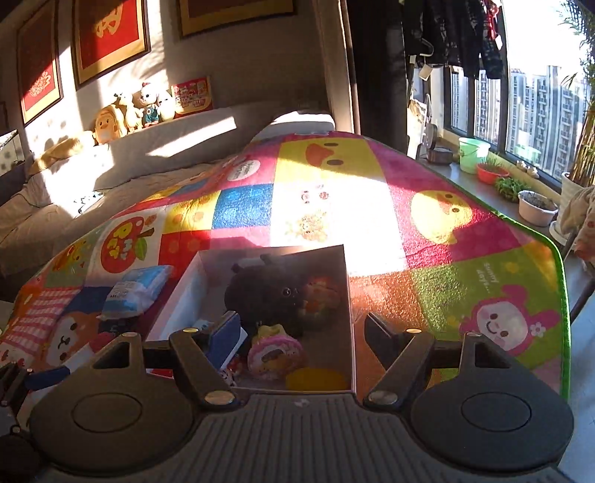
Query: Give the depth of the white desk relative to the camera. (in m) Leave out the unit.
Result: white desk not visible
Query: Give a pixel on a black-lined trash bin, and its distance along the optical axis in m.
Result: not visible
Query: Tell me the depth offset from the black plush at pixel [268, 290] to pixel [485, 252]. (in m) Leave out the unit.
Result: 0.060
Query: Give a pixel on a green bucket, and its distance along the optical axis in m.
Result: [472, 154], 2.157m
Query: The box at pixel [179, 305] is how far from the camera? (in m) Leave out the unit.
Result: 0.291
